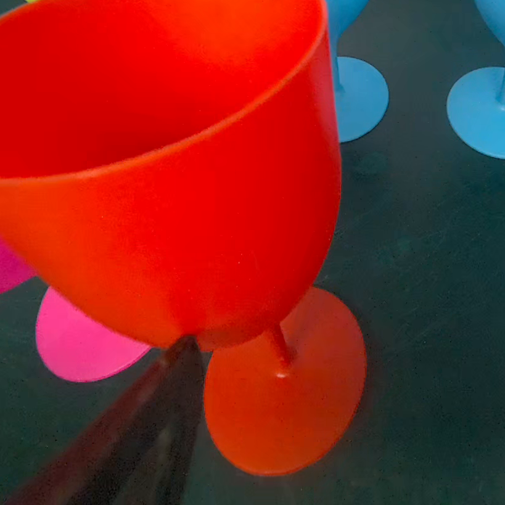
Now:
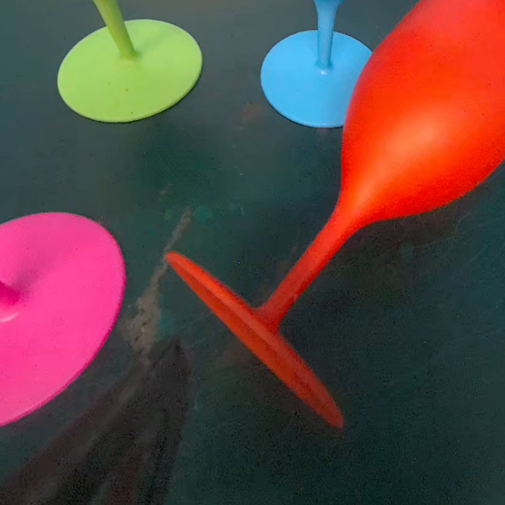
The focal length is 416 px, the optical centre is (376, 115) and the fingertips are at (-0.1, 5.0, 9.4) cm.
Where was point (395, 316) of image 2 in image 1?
[394, 296]
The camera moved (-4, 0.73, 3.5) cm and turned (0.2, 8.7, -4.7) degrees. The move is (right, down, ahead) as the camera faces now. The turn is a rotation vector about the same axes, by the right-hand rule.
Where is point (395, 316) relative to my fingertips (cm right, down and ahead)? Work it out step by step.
Match in image 1: (394, 296)
Lens distortion: small
Corrected for the turn = (394, 296) rotated by (-0.2, -8.7, 4.7) degrees = (316, 297)
Parallax in x = 316 - 395 = -79 px
Pixels from centre = 316 - 376 = -60 px
Depth = (focal length * move right - pixels from centre * move ahead) / parallax = (416 * (-4) - (-60) * 3.5) / (-79) = (-1664 - (-210)) / (-79) = -1454 / (-79) = 18.4 cm
Right of the camera ~ 0.8 cm
Down from the camera ~ 8.3 cm
From the fingertips = (right, down, depth) - fingertips = (0.8, 8.3, 18.4) - (-0.1, 5.0, 9.4) = (0.9, 3.3, 9.0) cm
Would the fingertips close on that exact spot? no
